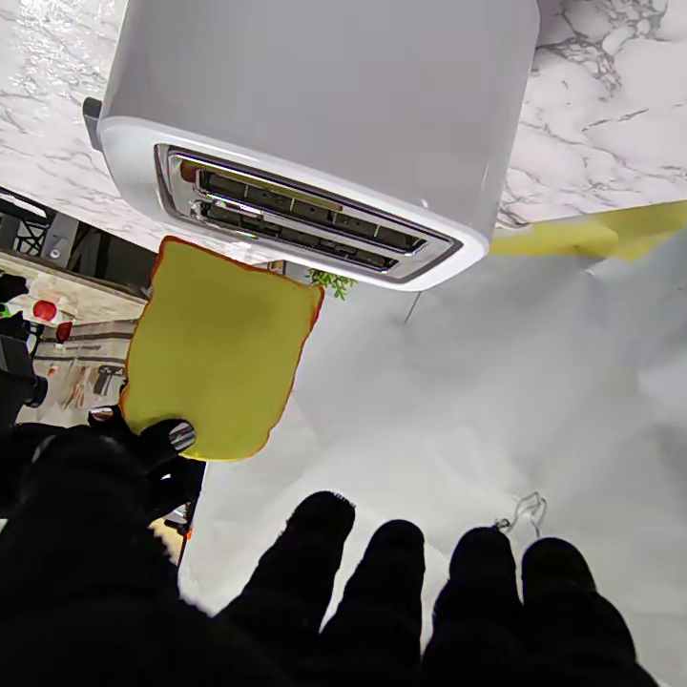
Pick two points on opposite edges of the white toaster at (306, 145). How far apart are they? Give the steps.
Physical size ~ 21.7 cm
Endpoints: (99, 145), (511, 145)
Size in pixels = 511 - 99 = 412 px
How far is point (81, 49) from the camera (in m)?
0.456
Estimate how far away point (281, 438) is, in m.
1.042
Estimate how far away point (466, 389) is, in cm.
87.9
